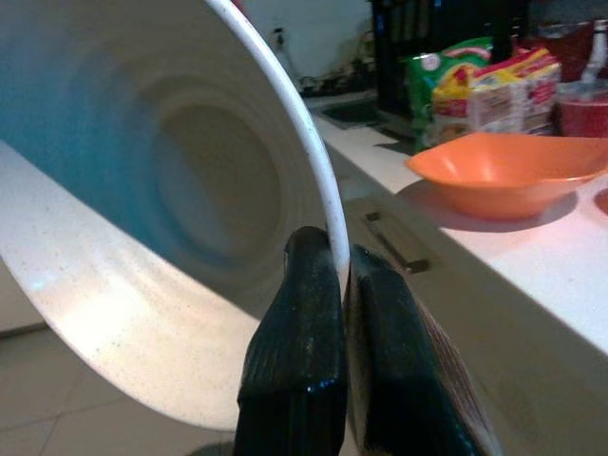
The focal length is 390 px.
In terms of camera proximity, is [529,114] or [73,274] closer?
[73,274]

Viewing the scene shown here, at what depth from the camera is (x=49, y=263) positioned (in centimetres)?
16.4

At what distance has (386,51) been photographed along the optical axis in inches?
33.54

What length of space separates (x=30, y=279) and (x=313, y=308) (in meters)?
0.153

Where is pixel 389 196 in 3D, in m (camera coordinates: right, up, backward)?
(0.113, 0.046, -0.540)

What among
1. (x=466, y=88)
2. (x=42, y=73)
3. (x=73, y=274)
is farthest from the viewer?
(x=466, y=88)

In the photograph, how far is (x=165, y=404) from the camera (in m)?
0.142

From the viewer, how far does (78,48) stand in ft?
0.414

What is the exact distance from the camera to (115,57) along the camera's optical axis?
12.9 centimetres

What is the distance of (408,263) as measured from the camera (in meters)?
0.532

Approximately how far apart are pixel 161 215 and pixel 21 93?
66mm

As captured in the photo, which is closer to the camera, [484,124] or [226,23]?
[226,23]

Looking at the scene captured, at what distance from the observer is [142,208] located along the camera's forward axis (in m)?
0.172

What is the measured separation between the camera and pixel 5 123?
0.461ft

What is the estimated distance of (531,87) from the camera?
1.655 ft

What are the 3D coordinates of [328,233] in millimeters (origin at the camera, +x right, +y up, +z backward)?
(4, -1, -81)

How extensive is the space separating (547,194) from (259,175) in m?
0.302

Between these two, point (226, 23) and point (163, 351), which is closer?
point (226, 23)

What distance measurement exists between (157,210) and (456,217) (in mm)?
339

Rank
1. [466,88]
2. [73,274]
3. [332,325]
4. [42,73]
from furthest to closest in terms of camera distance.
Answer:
[466,88], [73,274], [42,73], [332,325]

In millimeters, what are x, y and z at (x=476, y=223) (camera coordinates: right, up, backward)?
(174, 6, -400)

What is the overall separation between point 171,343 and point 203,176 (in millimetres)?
72

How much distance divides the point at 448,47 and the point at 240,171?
0.634 meters
